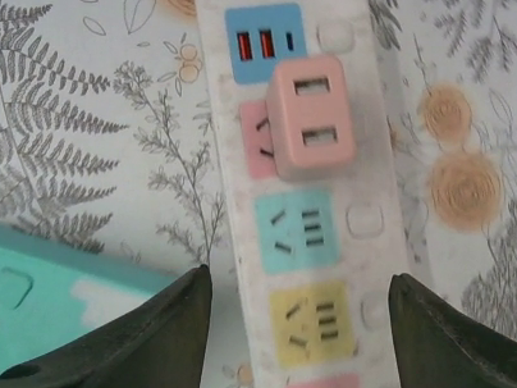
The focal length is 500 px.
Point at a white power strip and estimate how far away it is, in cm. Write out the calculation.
Location: (319, 245)
Edges: (236, 267), (403, 242)
Size in the image = sqrt((403 - 236)^2 + (267 - 242)^2) = 169 px
Real size ≈ 7.6 cm
Distance = focal length * real size / size in the image = 500 * 7.6 / 169 = 22.5 cm
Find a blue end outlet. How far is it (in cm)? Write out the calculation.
Location: (265, 35)
Edges: (229, 48), (304, 38)
Size in the image = sqrt((304 - 229)^2 + (48 - 38)^2) = 76 px
Real size ≈ 3.4 cm
Distance = focal length * real size / size in the image = 500 * 3.4 / 76 = 22.4 cm
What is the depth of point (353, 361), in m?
0.224
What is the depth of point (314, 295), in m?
0.222
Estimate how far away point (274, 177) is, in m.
0.222
